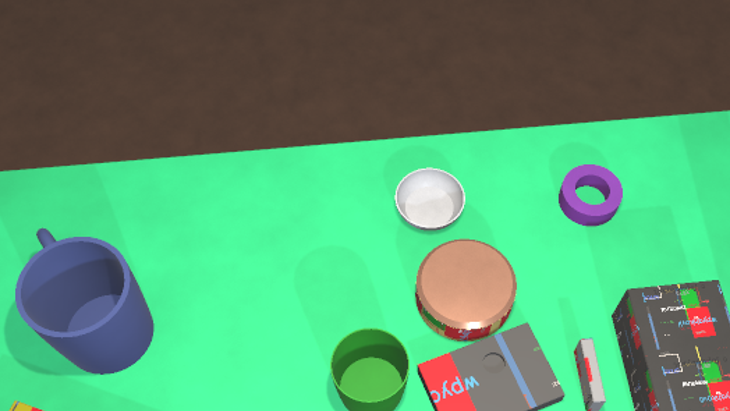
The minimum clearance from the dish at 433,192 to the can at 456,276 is 0.9 inches.
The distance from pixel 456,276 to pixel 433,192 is 4.3 inches.
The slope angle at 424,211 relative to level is 0°.
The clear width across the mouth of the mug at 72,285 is 3.0 inches.
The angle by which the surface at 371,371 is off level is 0°.
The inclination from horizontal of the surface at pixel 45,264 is 88°.
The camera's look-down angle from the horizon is 59°.
